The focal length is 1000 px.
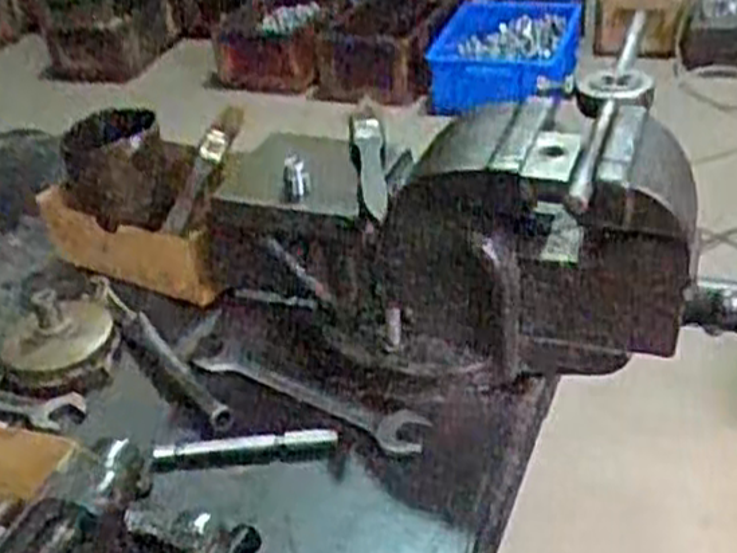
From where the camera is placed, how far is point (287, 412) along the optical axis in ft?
2.03

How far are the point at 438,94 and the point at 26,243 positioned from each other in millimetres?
1771

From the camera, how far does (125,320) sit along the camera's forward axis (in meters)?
0.69

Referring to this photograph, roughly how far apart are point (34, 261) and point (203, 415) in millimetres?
261

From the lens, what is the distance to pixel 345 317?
24.75 inches

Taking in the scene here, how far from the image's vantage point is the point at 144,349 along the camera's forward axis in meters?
0.67

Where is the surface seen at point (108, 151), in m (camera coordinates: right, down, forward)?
(-0.196, -0.094, 0.747)

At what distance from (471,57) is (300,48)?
51.1 cm

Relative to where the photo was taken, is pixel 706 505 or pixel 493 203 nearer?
pixel 493 203

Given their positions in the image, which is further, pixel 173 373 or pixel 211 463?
pixel 173 373

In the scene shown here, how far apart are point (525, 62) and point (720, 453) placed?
1.20 metres

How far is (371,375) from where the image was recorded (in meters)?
0.62

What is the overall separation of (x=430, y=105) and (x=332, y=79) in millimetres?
265

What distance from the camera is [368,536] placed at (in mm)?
533

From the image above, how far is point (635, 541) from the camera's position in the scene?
4.052 ft

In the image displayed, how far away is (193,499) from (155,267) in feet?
0.70

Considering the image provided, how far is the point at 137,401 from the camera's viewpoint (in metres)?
0.64

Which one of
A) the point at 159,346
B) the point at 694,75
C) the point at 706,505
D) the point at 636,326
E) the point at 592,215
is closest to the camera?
the point at 592,215

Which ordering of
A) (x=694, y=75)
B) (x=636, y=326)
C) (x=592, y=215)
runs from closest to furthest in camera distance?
(x=592, y=215) → (x=636, y=326) → (x=694, y=75)

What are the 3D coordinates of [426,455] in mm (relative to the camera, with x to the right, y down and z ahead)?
(33, 103, 574)

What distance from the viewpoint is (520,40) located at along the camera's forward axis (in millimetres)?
2296

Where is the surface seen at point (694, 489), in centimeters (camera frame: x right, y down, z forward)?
(42.6, 27.8, 130.4)

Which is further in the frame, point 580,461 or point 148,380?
point 580,461
